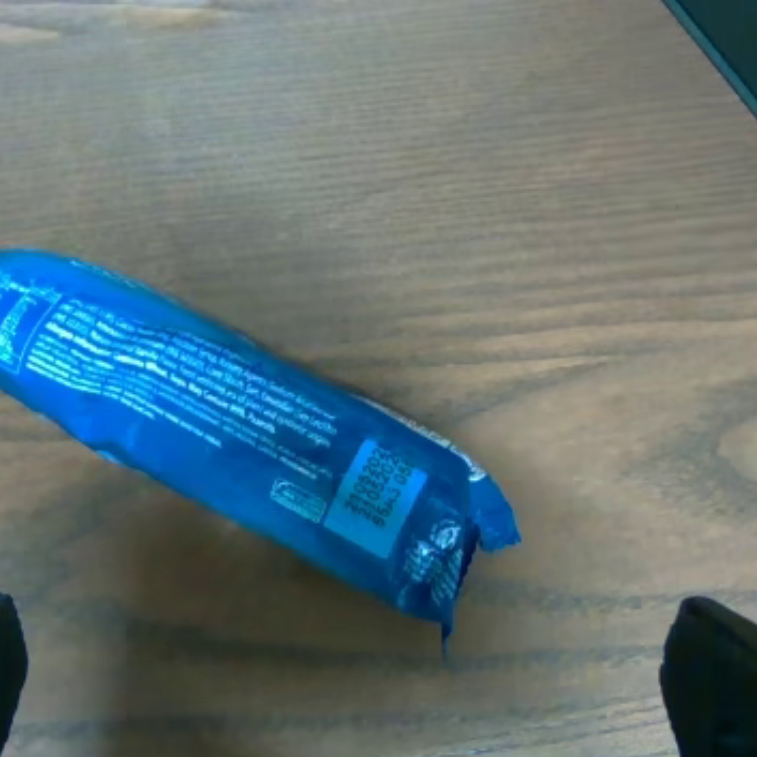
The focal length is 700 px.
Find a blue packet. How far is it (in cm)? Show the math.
Pixel: (157, 387)
Endpoints: (153, 477), (230, 331)
Apparent size = √((230 − 153)² + (477 − 331)²) = 165 px
Actual size ≈ 4.3 cm
Depth = focal length × actual size / apparent size = 700 × 4.3 / 165 = 18.2 cm
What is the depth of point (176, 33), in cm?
28.1
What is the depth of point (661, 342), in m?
0.224
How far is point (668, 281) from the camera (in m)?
0.233
